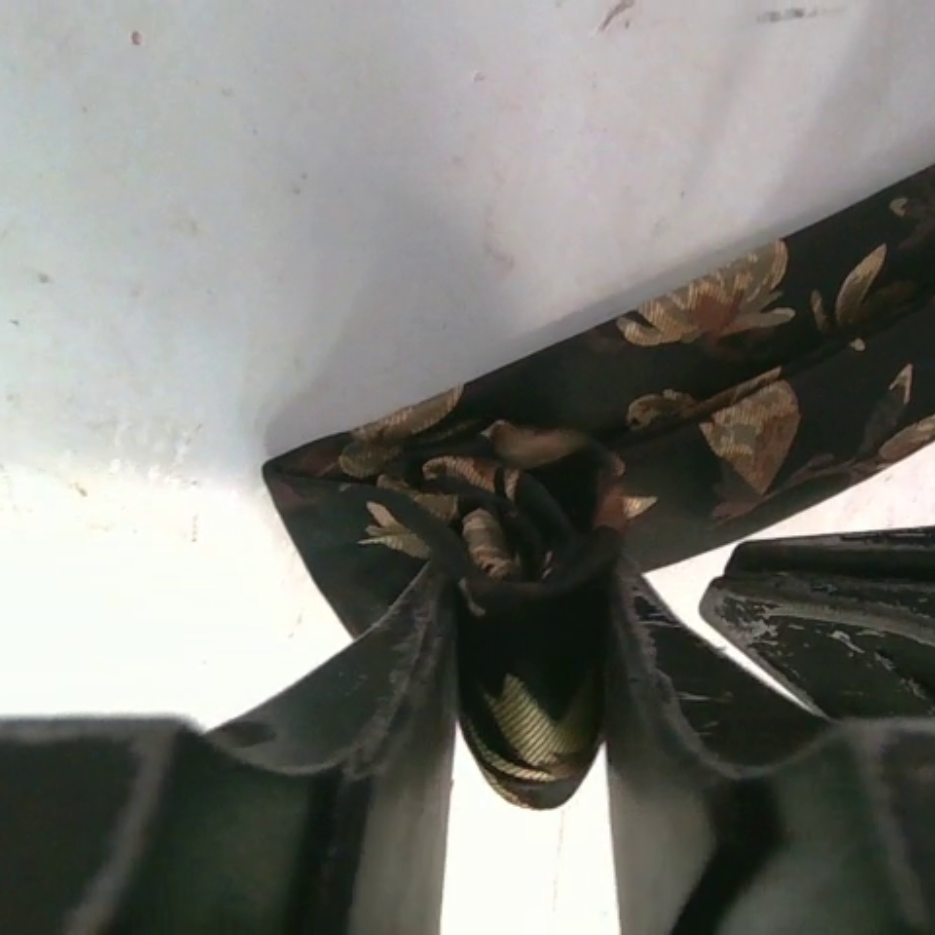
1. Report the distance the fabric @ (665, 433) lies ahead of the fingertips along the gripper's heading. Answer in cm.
The forward distance from the fingertips along the tool axis to the fabric @ (665, 433) is 3.3cm.
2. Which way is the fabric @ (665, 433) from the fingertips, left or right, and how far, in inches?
To line the gripper up with the fabric @ (665, 433), it needs to move 1.0in to the right.
